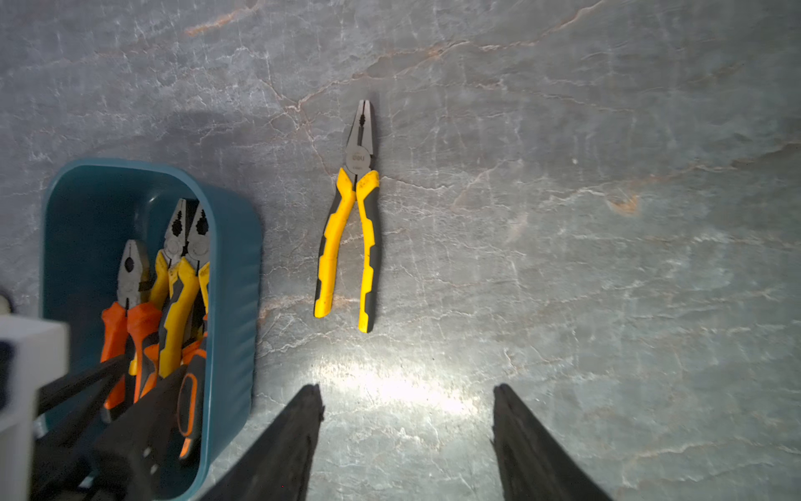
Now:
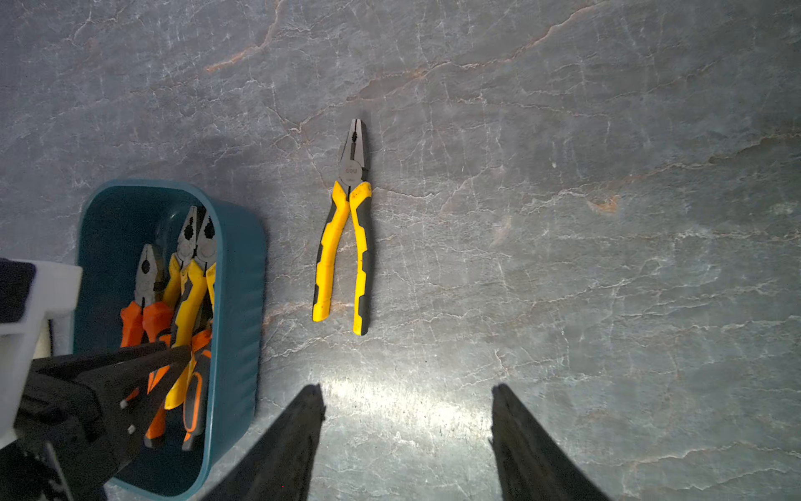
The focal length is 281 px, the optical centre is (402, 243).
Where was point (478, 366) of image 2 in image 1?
[487, 364]
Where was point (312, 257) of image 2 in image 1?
[313, 249]
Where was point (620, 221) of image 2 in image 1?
[638, 222]
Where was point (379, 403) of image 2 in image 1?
[384, 400]
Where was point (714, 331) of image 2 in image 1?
[721, 333]
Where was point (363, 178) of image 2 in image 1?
[371, 166]
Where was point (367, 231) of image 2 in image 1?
[375, 224]
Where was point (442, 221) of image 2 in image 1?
[455, 215]
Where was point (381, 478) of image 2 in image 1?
[384, 472]
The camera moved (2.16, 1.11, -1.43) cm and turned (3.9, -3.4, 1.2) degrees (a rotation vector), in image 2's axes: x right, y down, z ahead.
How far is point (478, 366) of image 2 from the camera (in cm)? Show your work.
Same point in image 1: (487, 364)
Lens distortion: small, but non-square pixels can throw off triangulation
Depth ≈ 23.3 cm
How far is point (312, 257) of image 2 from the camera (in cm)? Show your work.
Same point in image 1: (313, 249)
Lens distortion: small
With the camera's turn undone = (313, 249) rotated by (-3.9, 3.4, -1.2) degrees = (331, 270)
Parallax in x = 331 - 312 = 19 px
Pixels from centre = 331 - 402 = -71 px
Depth = (focal length * move right - pixels from centre * move ahead) / parallax = (281 * 2.16 - (-71) * (-1.43)) / 19 = (606.96 - 101.53) / 19 = 505.43 / 19 = 26.6 cm
